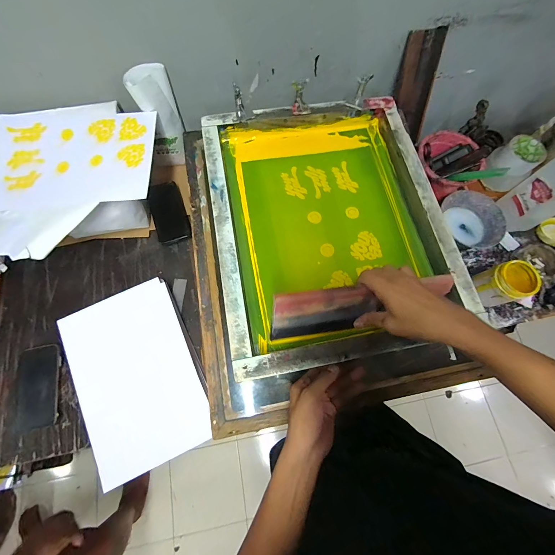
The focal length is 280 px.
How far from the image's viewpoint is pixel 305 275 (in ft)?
1.60

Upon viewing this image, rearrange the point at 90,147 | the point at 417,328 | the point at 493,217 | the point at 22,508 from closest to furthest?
the point at 417,328, the point at 90,147, the point at 493,217, the point at 22,508

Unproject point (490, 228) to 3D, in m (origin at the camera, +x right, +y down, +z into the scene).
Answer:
(0.530, -0.121, 0.686)

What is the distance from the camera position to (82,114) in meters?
0.60

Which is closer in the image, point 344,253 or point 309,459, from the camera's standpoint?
point 309,459

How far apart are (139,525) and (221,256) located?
1332 mm

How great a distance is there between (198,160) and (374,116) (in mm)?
395

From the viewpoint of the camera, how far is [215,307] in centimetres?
49.2

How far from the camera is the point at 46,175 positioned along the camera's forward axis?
566 millimetres

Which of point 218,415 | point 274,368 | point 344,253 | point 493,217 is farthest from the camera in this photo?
point 493,217

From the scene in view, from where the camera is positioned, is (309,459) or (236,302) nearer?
(309,459)

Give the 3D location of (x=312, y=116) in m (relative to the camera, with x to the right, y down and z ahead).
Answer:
(0.072, -0.334, 0.571)

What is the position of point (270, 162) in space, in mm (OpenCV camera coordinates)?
(-15, -239, 573)

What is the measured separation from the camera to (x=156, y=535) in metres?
1.12

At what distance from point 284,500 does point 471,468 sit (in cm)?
147.3

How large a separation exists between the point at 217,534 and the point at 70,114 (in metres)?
1.53

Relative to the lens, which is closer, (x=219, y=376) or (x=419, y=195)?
(x=219, y=376)

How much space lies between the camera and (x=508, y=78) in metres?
1.04

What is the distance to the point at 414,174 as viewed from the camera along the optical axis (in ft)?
1.72

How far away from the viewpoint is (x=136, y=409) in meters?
0.59

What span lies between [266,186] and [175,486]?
1.32 metres

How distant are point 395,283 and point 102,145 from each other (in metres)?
0.63

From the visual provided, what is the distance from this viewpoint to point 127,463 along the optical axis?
1.727 feet
